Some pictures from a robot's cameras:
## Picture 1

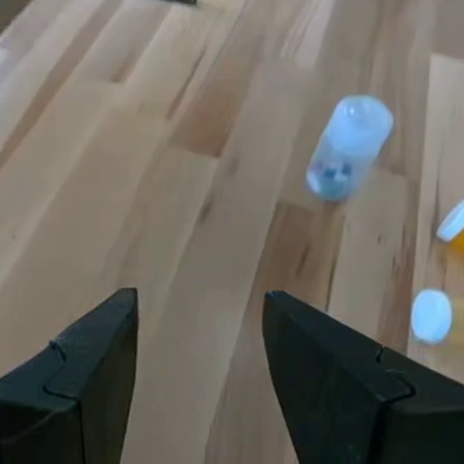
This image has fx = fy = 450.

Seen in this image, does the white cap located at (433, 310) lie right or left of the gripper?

Right

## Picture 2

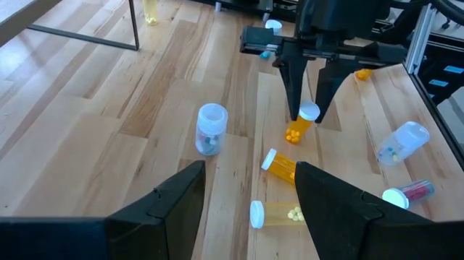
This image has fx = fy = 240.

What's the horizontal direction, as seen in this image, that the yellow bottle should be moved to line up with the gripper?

Left

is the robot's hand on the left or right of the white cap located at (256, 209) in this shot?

Left

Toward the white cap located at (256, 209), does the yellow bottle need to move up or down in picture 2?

Down

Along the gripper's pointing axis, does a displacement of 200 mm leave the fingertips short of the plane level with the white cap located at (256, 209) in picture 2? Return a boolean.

False

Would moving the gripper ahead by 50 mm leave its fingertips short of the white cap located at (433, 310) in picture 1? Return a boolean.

True

